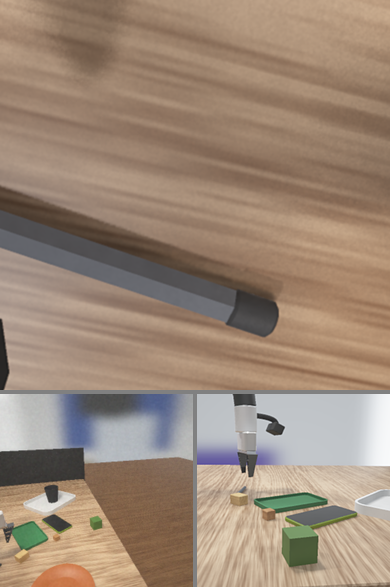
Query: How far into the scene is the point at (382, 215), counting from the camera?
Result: Its depth is about 7.1 in.
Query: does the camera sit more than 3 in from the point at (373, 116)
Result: Yes
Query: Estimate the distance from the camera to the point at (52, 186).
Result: Estimated at 6.8 in.
